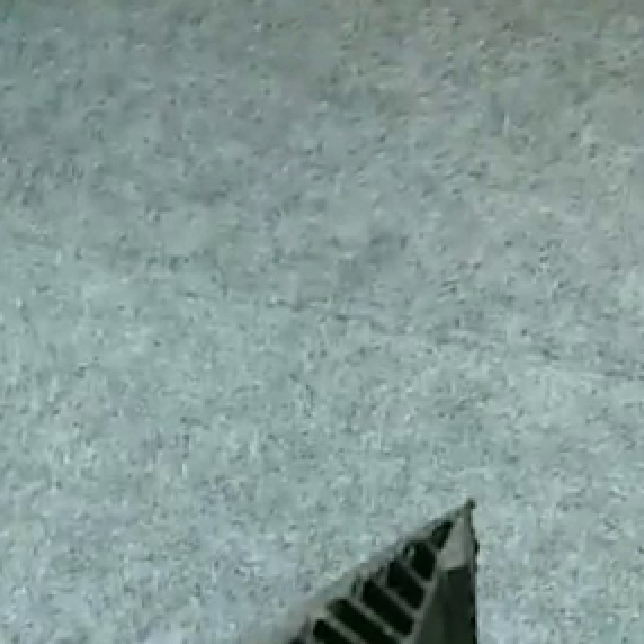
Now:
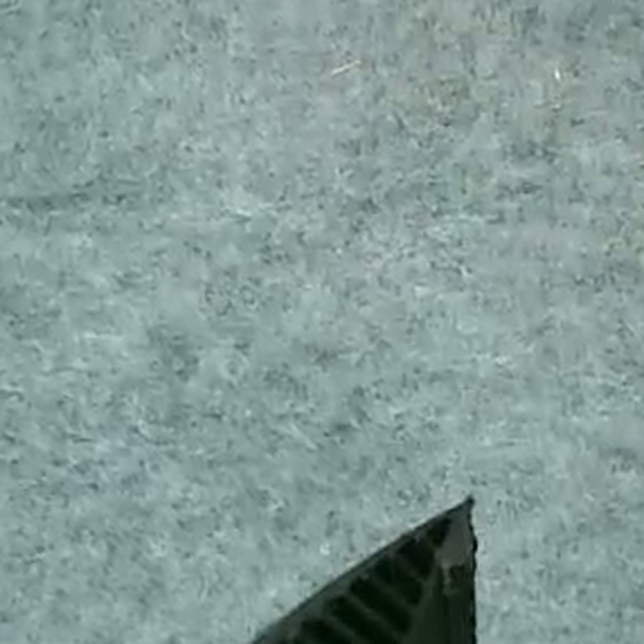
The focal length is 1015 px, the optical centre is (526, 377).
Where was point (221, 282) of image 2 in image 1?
out of view
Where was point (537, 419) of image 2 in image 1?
out of view
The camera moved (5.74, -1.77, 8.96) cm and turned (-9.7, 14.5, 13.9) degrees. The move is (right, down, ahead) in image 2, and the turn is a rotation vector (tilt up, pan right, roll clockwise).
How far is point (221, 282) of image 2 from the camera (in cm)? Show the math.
Same point in image 1: out of view, so can't triangulate
Depth: about 20.9 cm
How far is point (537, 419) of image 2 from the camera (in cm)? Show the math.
Same point in image 1: out of view, so can't triangulate
Depth: about 19.7 cm
